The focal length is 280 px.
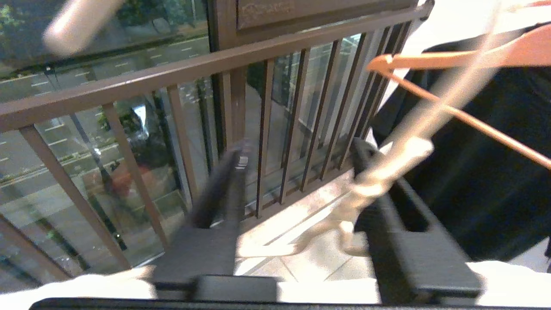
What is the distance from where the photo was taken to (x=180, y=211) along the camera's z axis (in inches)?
34.96

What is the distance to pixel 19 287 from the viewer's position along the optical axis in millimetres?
666
